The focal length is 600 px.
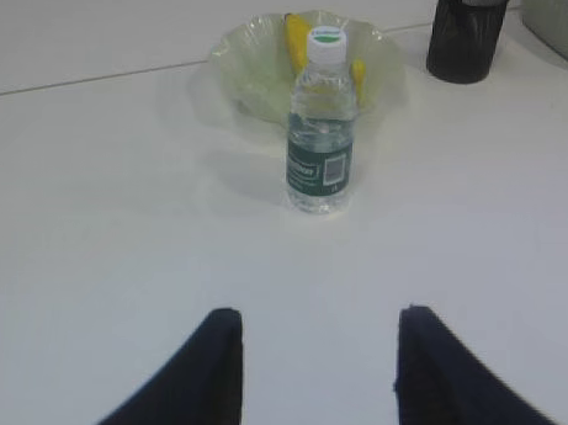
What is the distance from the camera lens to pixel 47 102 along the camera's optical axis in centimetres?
69.1

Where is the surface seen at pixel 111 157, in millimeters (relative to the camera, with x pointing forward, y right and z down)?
(626, -175, -57)

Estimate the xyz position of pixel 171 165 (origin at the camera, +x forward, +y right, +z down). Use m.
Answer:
(0.615, -0.113, -0.047)

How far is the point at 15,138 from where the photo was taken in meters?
0.647

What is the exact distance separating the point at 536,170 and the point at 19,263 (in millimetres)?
497

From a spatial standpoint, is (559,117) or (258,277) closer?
(258,277)

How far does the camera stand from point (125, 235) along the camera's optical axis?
0.549 meters

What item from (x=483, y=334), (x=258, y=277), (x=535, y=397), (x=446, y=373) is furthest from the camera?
(x=258, y=277)

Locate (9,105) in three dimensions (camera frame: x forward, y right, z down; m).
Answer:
(0.687, -0.304, -0.119)

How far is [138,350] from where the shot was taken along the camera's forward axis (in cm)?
46.7

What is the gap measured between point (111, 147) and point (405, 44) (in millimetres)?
403

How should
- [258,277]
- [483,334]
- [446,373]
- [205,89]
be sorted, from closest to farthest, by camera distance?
[446,373] → [483,334] → [258,277] → [205,89]

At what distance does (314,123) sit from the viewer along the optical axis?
0.484 metres

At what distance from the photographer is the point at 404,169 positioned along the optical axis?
614 millimetres

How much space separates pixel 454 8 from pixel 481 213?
0.838 ft

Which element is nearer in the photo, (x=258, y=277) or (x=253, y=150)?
(x=258, y=277)

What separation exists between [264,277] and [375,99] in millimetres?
250

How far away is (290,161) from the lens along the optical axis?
53.0 cm

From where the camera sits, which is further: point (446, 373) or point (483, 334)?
point (483, 334)

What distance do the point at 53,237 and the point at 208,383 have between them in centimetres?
49.6

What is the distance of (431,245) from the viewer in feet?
1.773

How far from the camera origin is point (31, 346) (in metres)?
0.470

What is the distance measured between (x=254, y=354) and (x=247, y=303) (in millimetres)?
47
